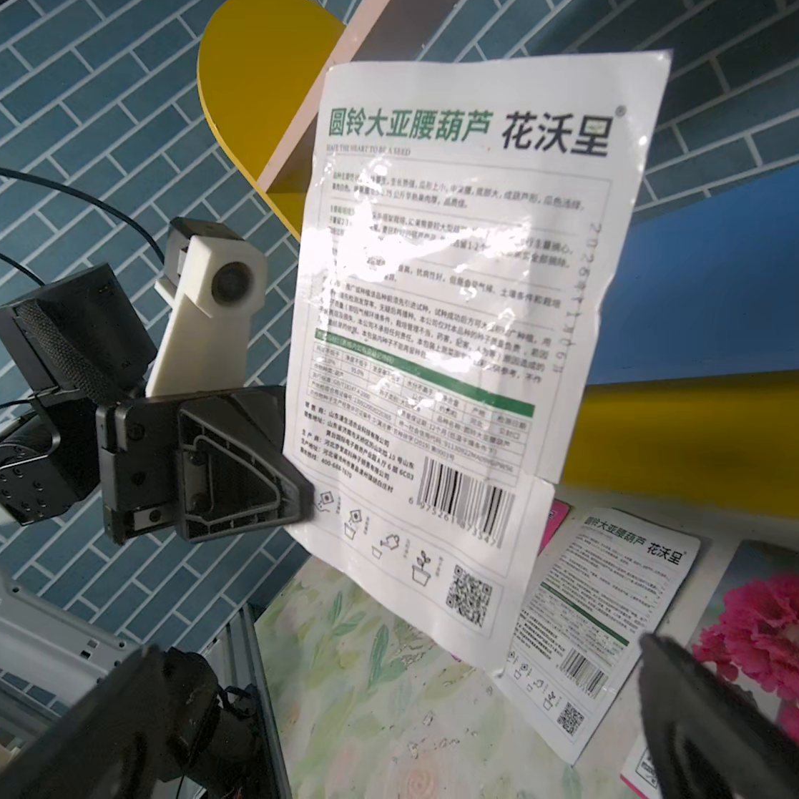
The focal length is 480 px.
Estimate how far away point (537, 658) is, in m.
0.388
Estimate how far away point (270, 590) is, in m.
0.846
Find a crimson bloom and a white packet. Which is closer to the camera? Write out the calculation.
Crimson bloom: pixel (790, 633), depth ≈ 29.0 cm
White packet: pixel (476, 165), depth ≈ 13.6 cm
Comparison: 13.6 < 29.0
Closer to the camera: white packet
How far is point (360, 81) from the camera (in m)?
0.155
